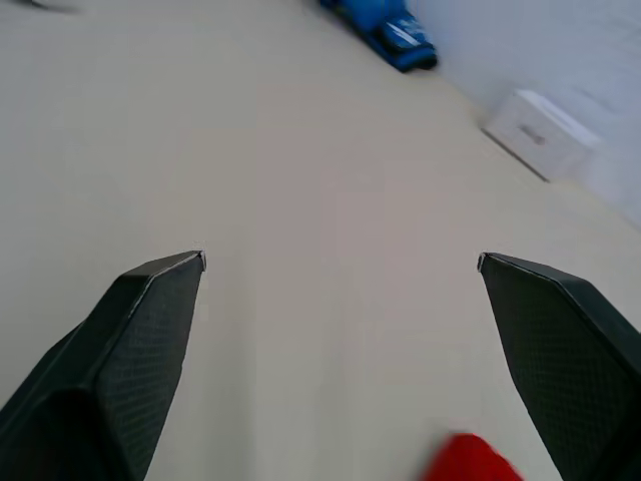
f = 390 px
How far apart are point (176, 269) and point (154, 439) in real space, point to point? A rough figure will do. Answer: Around 3 cm.
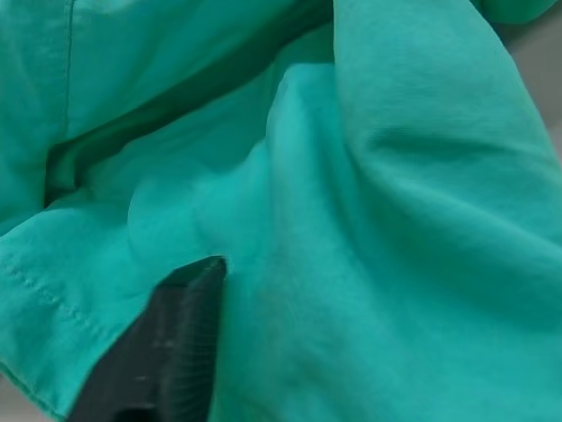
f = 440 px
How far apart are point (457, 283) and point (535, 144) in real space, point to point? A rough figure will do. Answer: Around 3 cm.
